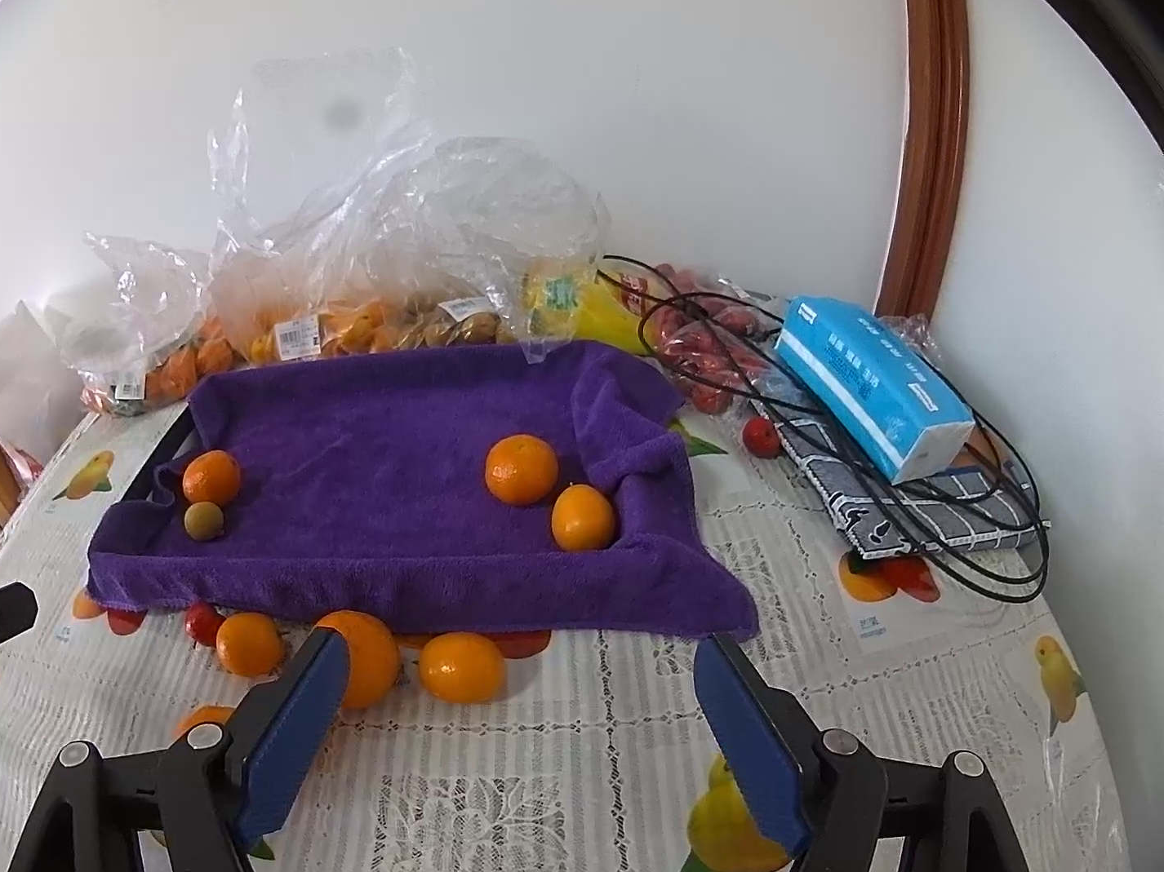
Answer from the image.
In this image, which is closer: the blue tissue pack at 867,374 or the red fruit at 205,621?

red fruit

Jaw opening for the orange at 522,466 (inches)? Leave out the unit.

1.6

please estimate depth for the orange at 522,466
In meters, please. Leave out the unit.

0.271

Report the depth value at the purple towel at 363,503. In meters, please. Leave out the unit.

0.293

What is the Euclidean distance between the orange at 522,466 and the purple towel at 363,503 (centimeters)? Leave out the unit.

9.9

